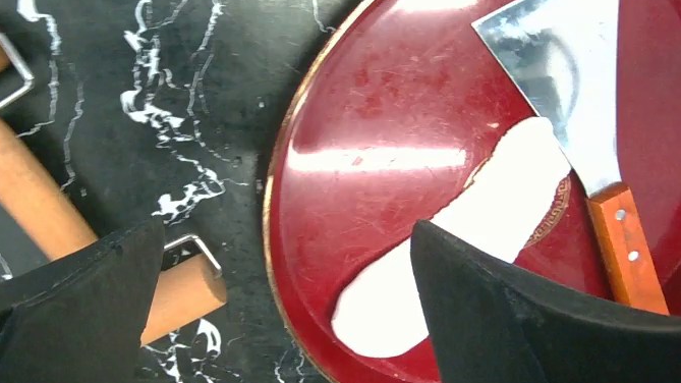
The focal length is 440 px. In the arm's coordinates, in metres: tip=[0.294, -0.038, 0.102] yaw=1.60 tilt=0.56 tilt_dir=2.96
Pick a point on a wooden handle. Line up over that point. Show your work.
Wooden handle: pixel (627, 259)
Going straight down, the gripper lands at: (268, 167)
Offset right in the image ≈ 0.215 m
Offset up in the image ≈ -0.068 m
Image right, in the arm's axes = (cos(yaw), sin(yaw)) = (cos(1.60), sin(1.60)) = (-0.029, 1.000)
Image up, in the arm's axes = (-sin(yaw), cos(yaw)) = (-1.000, -0.029)
Move = offset right * image right + offset up * image up = 0.215 * (-0.029, 1.000) + (-0.068) * (-1.000, -0.029) = (0.062, 0.217) m
New position = tip + move = (0.294, -0.038) + (0.062, 0.217) = (0.356, 0.179) m
Distance to move = sqrt(0.062^2 + 0.217^2) = 0.226 m
Lined up to begin with (within 0.02 m)? 0.226 >= 0.02, so no
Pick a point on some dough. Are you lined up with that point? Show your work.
Dough: pixel (504, 203)
Going straight down, the gripper lands at: (268, 167)
Offset right in the image ≈ 0.139 m
Offset up in the image ≈ -0.034 m
Image right, in the arm's axes = (cos(yaw), sin(yaw)) = (cos(1.60), sin(1.60)) = (-0.029, 1.000)
Image up, in the arm's axes = (-sin(yaw), cos(yaw)) = (-1.000, -0.029)
Move = offset right * image right + offset up * image up = 0.139 * (-0.029, 1.000) + (-0.034) * (-1.000, -0.029) = (0.030, 0.140) m
New position = tip + move = (0.294, -0.038) + (0.030, 0.140) = (0.324, 0.102) m
Distance to move = sqrt(0.030^2 + 0.140^2) = 0.143 m
Lined up (within 0.02 m)? 0.143 >= 0.02, so no
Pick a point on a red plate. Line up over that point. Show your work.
Red plate: pixel (408, 103)
Going straight down, the gripper lands at: (268, 167)
Offset right in the image ≈ 0.077 m
Offset up in the image ≈ 0.025 m
Image right, in the arm's axes = (cos(yaw), sin(yaw)) = (cos(1.60), sin(1.60)) = (-0.029, 1.000)
Image up, in the arm's axes = (-sin(yaw), cos(yaw)) = (-1.000, -0.029)
Move = offset right * image right + offset up * image up = 0.077 * (-0.029, 1.000) + 0.025 * (-1.000, -0.029) = (-0.027, 0.076) m
New position = tip + move = (0.294, -0.038) + (-0.027, 0.076) = (0.267, 0.038) m
Distance to move = sqrt((-0.027)^2 + 0.076^2) = 0.081 m
Lined up to begin with (within 0.02 m)? 0.081 >= 0.02, so no
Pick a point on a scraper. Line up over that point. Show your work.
Scraper: pixel (549, 35)
Going straight down, the gripper lands at: (268, 167)
Offset right in the image ≈ 0.150 m
Offset up in the image ≈ 0.060 m
Image right, in the arm's axes = (cos(yaw), sin(yaw)) = (cos(1.60), sin(1.60)) = (-0.029, 1.000)
Image up, in the arm's axes = (-sin(yaw), cos(yaw)) = (-1.000, -0.029)
Move = offset right * image right + offset up * image up = 0.150 * (-0.029, 1.000) + 0.060 * (-1.000, -0.029) = (-0.064, 0.148) m
New position = tip + move = (0.294, -0.038) + (-0.064, 0.148) = (0.230, 0.110) m
Distance to move = sqrt((-0.064)^2 + 0.148^2) = 0.161 m
Lined up to begin with (within 0.02 m)? 0.161 >= 0.02, so no
